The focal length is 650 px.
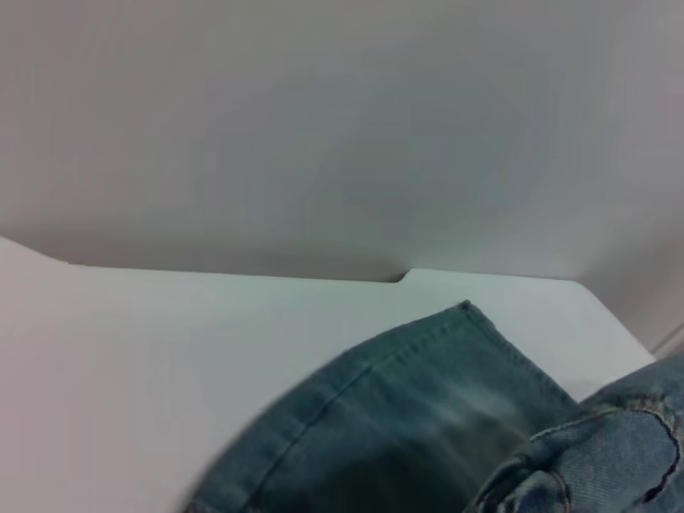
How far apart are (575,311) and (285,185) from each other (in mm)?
482

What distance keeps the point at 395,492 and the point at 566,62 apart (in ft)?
1.127

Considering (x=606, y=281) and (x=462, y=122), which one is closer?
(x=462, y=122)

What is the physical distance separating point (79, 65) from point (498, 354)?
1.361 ft

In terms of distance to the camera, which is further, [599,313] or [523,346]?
[599,313]

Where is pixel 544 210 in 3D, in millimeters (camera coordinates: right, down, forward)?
(218, -51, 678)

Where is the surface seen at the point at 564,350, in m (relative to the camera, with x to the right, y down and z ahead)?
(0.243, 0.095, 0.689)

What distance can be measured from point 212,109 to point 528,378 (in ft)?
1.194

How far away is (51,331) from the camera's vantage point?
348mm

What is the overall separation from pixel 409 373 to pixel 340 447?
0.113 meters

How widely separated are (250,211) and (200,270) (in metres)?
0.062

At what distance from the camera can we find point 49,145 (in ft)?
1.146

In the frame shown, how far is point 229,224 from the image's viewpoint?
18.12 inches

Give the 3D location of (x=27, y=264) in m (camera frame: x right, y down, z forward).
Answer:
(-0.174, 0.003, 0.374)

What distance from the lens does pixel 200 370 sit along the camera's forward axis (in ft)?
1.257

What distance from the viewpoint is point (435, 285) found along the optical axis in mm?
637

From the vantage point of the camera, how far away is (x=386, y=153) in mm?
479

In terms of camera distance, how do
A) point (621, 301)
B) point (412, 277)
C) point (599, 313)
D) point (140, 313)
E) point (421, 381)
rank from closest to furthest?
point (140, 313) < point (421, 381) < point (412, 277) < point (599, 313) < point (621, 301)

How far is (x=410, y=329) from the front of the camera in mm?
533

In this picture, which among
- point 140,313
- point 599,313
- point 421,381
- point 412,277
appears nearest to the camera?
point 140,313

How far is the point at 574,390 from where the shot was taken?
2.063 feet

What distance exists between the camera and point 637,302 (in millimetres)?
1097

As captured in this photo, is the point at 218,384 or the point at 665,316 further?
the point at 665,316
